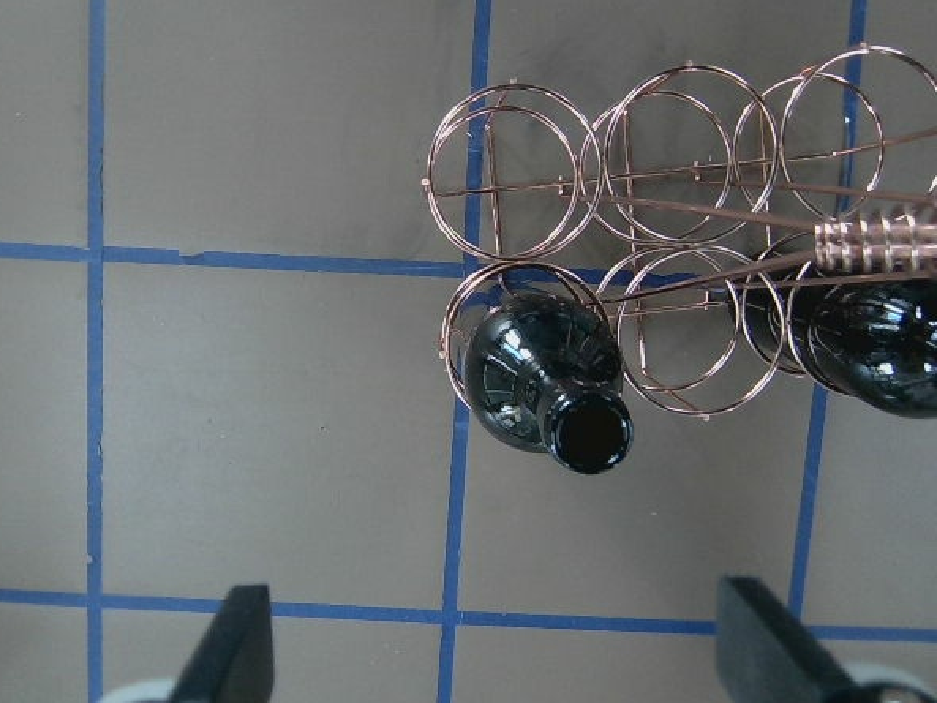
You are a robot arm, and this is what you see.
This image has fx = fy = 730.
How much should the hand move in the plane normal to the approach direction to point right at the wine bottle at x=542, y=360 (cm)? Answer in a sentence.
In the gripper's frame, pointing the fingers straight at the wine bottle at x=542, y=360 calls for a shift of 3.2cm to the right and 3.0cm up.
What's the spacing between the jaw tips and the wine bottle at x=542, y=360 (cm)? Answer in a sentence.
From the end effector fingertips to the wine bottle at x=542, y=360 it is 15.3cm.
